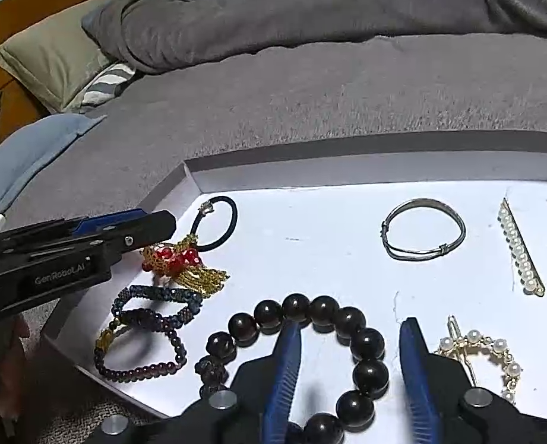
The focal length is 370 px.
Prompt: Could you check which is nearer to the camera, point column 444, row 110 or point column 88, row 242?
Response: point column 88, row 242

Prompt: I want to know how far point column 168, row 29 is from the camera. [inches] Number only.
Response: 35.0

Prompt: Depth to point column 198, row 285, please. [inches] Number only.
Response: 8.9

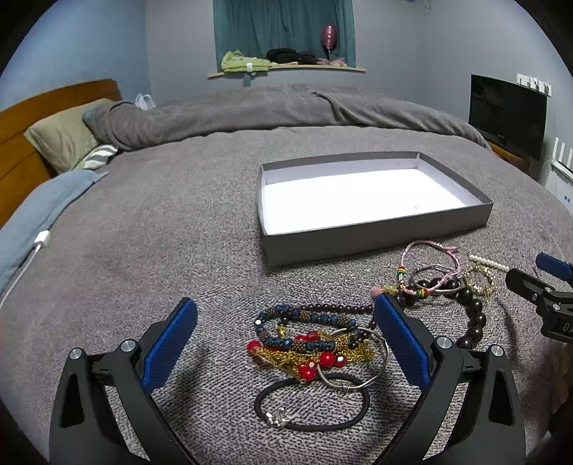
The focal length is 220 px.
Prompt: Could you check which is nearer to the camera, point column 351, row 238 or point column 385, row 396?
Response: point column 385, row 396

Prompt: I want to know how far point column 344, row 245 is from the camera. [inches] Number only.
Response: 7.6

Prompt: Depth to point column 114, row 293, please. [inches] Number only.
Response: 6.9

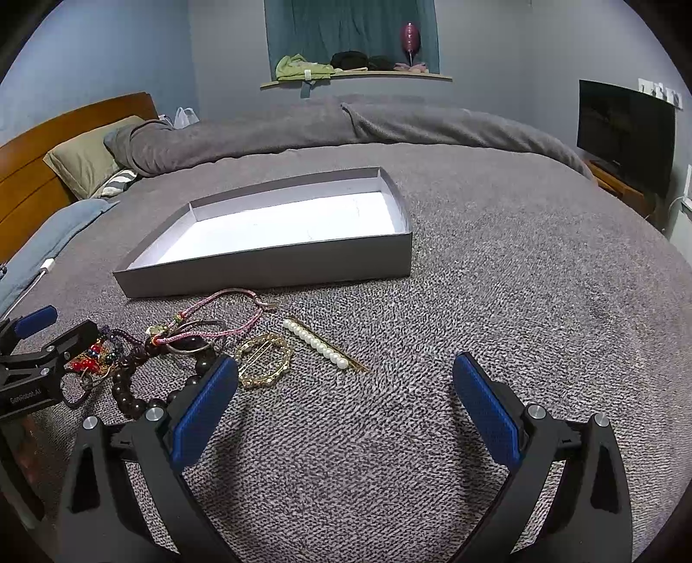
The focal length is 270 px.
Prompt: Could you check which is nearer to the camera, point column 350, row 142 or point column 547, row 329?
Response: point column 547, row 329

Prompt: I want to know how far point column 547, row 188 is from the camera. [inches] Number only.
Response: 13.7

Prompt: Depth to point column 351, row 421, please. [inches] Number only.
Response: 4.6

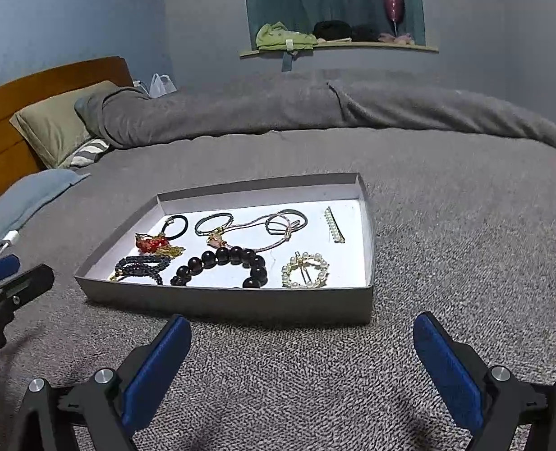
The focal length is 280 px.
Prompt: Could you check which is nearer to the camera, point column 290, row 256 or point column 310, row 45?
Response: point column 290, row 256

Prompt: I want to know how far point column 357, row 252 is from the camera. [inches] Number only.
Response: 9.4

Prompt: Depth to point column 311, row 221, please. [inches] Number only.
Response: 11.8

